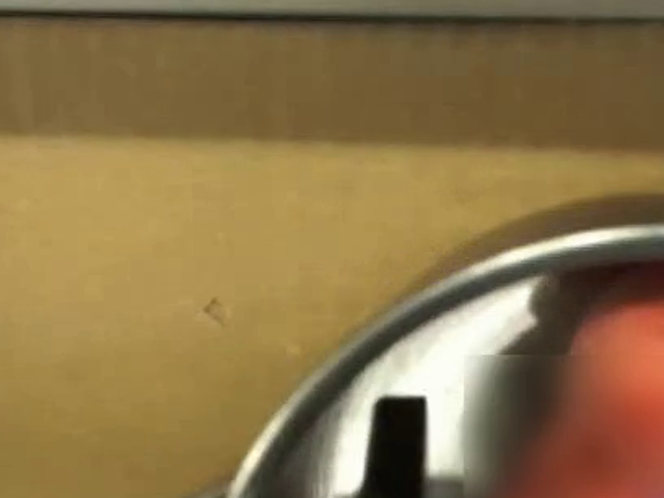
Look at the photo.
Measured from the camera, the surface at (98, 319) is 217 millimetres away.
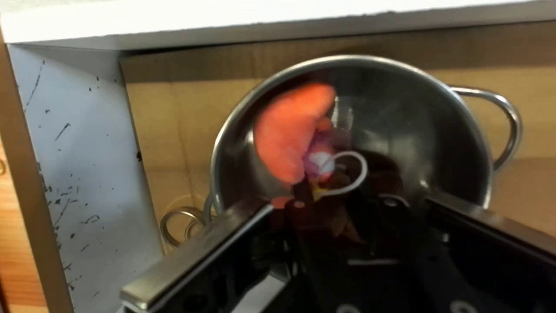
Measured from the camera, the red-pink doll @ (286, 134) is 156 millimetres away.
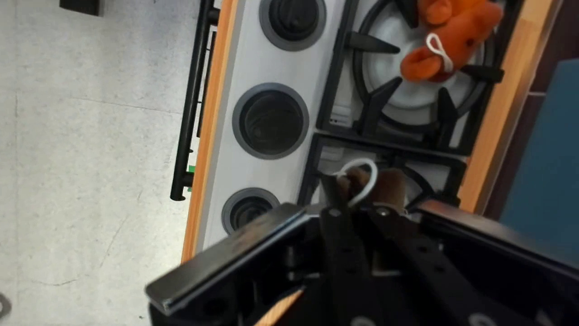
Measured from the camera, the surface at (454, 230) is 114 millimetres away.
